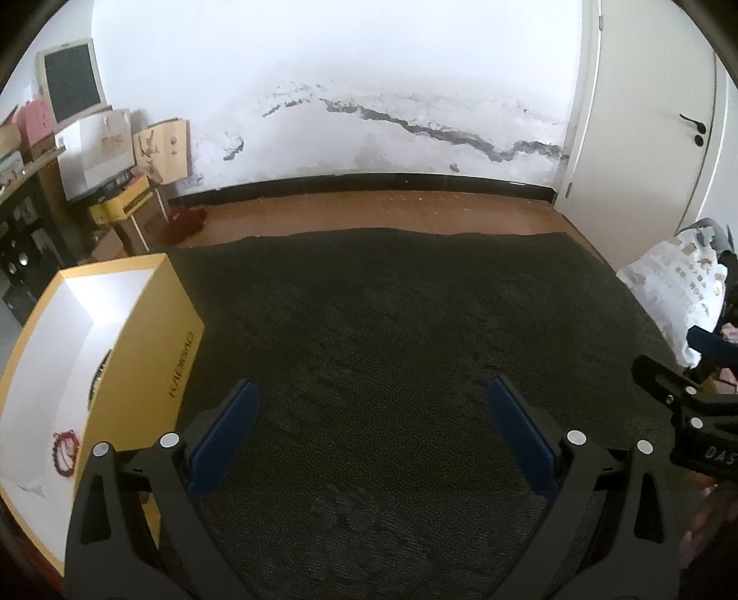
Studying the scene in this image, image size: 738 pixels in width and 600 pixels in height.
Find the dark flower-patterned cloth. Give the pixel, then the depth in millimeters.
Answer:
(392, 332), 293 millimeters

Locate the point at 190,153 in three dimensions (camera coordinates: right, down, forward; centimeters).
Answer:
(-99.9, -81.1, 118.8)

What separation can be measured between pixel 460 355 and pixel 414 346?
49mm

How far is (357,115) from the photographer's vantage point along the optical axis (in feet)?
3.949

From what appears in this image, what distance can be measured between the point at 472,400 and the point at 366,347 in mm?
116

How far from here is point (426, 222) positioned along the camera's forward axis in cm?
129.8

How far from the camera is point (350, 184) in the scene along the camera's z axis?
4.806ft

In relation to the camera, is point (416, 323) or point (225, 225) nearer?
point (416, 323)

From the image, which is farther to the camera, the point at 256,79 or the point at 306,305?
the point at 256,79

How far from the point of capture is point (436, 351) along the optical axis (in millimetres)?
277

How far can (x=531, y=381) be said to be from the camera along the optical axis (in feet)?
0.816

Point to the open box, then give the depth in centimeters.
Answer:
(143, 364), 17.1 centimeters

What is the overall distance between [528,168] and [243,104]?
65.80 inches

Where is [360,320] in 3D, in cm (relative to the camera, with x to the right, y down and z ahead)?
(-1.1, 2.2, 30.3)

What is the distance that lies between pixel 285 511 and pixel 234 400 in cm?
15.1

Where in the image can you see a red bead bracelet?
[65, 454]

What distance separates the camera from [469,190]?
152.9 cm

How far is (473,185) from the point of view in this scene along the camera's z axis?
1.509m

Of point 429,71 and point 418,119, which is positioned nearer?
point 429,71

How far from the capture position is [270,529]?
0.508ft
